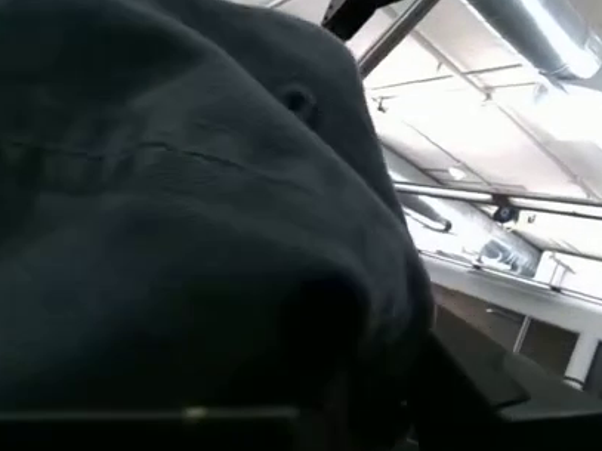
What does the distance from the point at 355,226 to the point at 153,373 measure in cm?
3.9

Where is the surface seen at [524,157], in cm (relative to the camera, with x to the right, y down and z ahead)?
(192.1, -58.5, 399.4)

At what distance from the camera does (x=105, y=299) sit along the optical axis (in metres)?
0.075

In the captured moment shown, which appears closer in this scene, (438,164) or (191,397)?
(191,397)

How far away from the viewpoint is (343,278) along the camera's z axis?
0.073 metres

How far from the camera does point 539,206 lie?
9.660 ft

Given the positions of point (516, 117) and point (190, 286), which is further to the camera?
point (516, 117)

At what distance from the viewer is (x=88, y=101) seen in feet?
0.279

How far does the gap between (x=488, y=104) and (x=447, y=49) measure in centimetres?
60.8

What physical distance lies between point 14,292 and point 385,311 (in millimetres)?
59

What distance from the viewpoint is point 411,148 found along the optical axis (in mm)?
4913

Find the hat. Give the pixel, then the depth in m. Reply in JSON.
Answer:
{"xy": [104, 201], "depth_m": 0.080}

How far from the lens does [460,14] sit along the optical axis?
278.3cm

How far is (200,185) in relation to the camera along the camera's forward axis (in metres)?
0.078

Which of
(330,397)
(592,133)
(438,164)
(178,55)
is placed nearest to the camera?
(330,397)

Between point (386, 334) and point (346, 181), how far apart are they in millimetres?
27

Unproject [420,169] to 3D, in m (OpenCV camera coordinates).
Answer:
(1.325, -0.619, 5.205)

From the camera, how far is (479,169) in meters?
4.602
